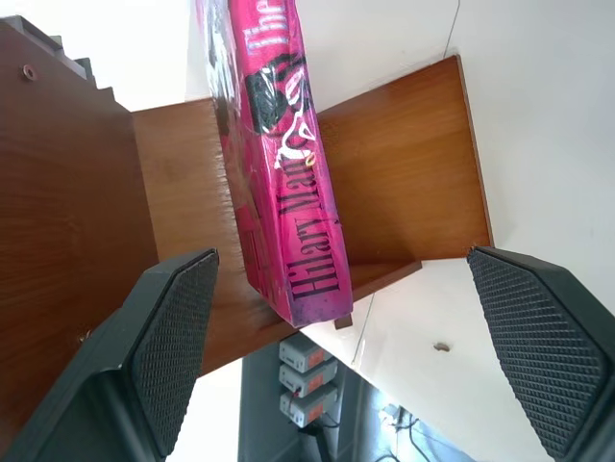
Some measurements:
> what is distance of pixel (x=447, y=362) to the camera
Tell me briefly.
From the viewpoint of this photo, pixel (x=447, y=362) is 35.2 cm away.
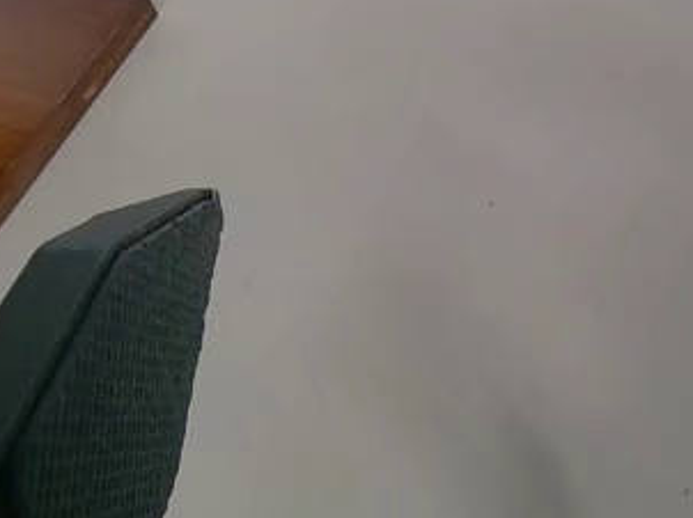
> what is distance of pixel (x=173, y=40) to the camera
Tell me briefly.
From the viewpoint of this photo, pixel (x=173, y=40) is 23.0 cm away.
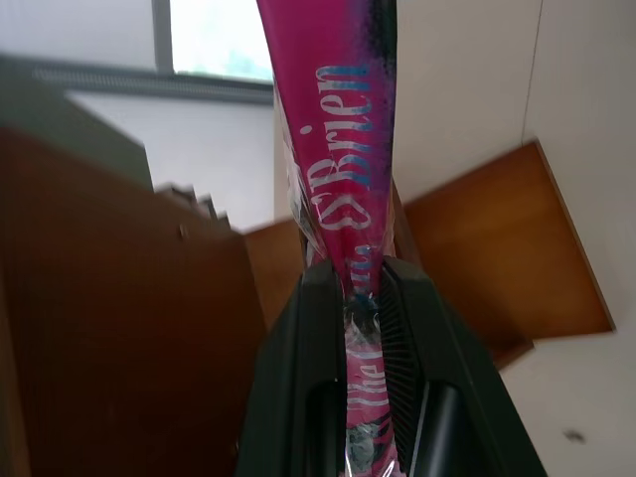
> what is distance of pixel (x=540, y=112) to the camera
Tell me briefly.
From the viewpoint of this photo, pixel (x=540, y=112) is 30.8 cm away.
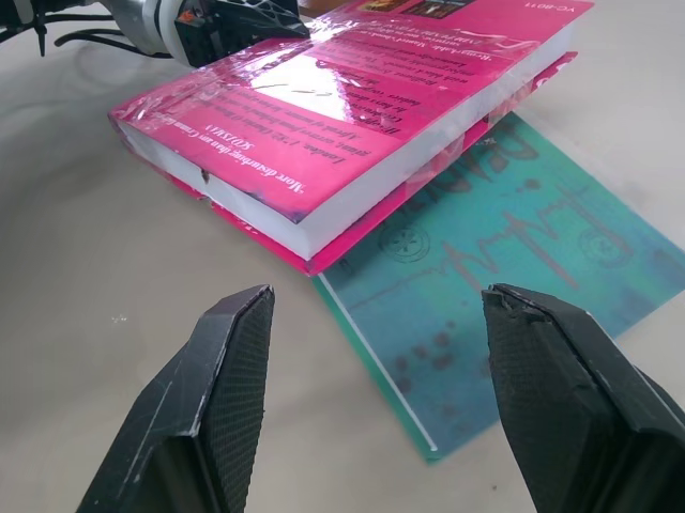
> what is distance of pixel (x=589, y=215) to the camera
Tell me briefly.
From the viewpoint of this photo, pixel (x=589, y=215) is 22.6 cm away.
